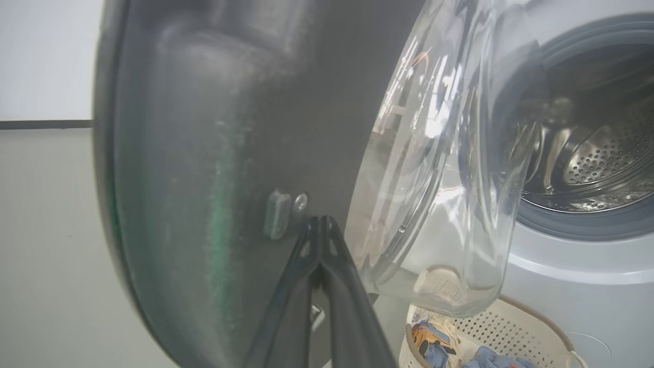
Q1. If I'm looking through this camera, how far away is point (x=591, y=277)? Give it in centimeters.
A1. around 41.0 cm

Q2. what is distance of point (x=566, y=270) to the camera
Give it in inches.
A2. around 16.9 in

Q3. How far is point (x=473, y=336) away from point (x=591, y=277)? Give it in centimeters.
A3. around 24.9 cm

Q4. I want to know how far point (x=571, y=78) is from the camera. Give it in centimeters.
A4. around 34.7 cm

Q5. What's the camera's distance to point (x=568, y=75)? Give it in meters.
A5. around 0.345 m

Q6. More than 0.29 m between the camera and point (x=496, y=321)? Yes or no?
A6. yes

